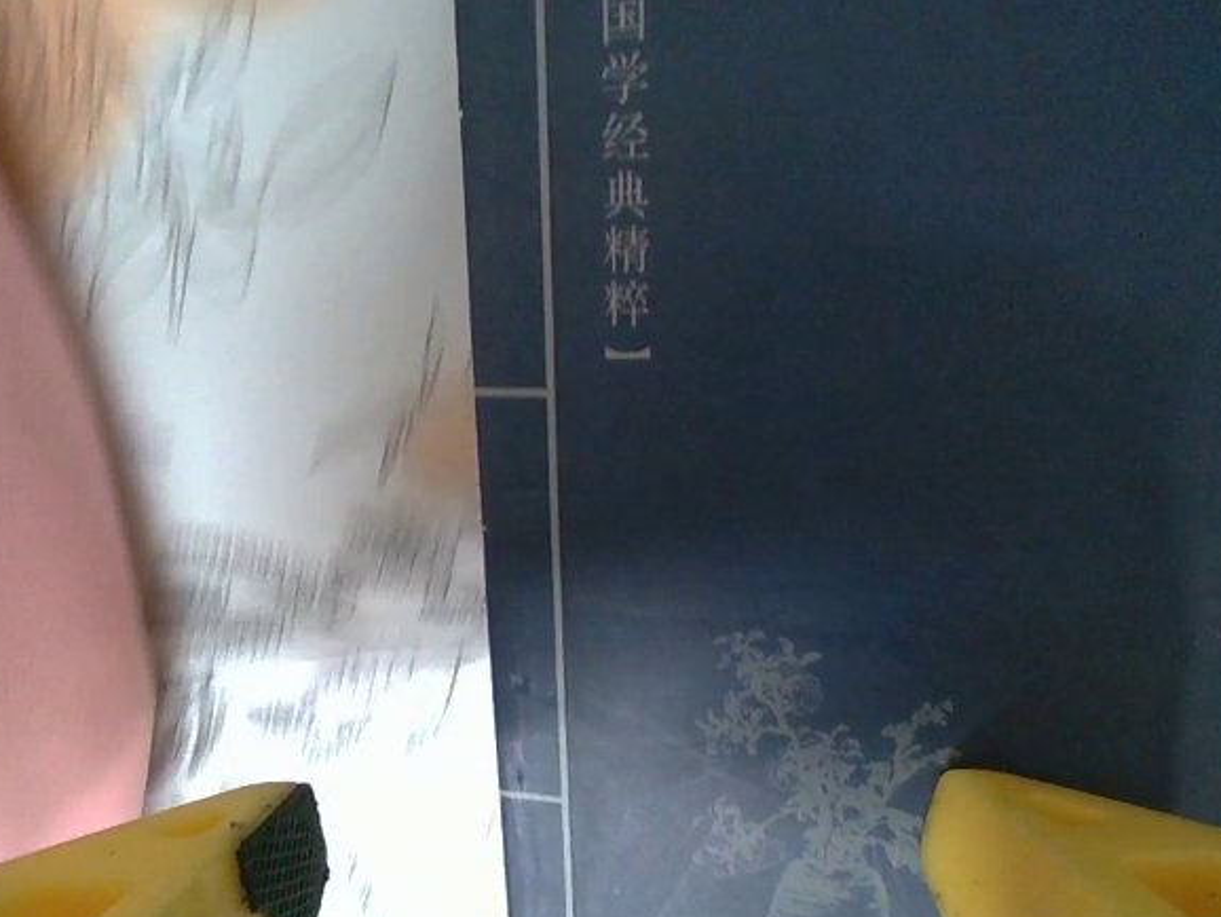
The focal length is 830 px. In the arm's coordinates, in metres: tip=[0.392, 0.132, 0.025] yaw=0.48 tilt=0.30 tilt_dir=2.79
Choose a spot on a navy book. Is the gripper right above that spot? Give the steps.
Navy book: at (886, 419)
Going straight down, the gripper lands at: (635, 790)
Gap right in the image: about 0.026 m
Gap up in the image: about 0.045 m
Image right, in the arm's axes = (cos(yaw), sin(yaw)) = (cos(0.48), sin(0.48)) = (0.887, 0.462)
Image up, in the arm's axes = (-sin(yaw), cos(yaw)) = (-0.462, 0.887)
Move = gap right * image right + gap up * image up = 0.026 * (0.887, 0.462) + 0.045 * (-0.462, 0.887) = (0.002, 0.052) m
Goal = tip + move = (0.392, 0.132) + (0.002, 0.052) = (0.394, 0.184) m
Distance to move = sqrt(0.002^2 + 0.052^2) = 0.052 m
Lined up (within 0.02 m)? 0.052 >= 0.02, so no
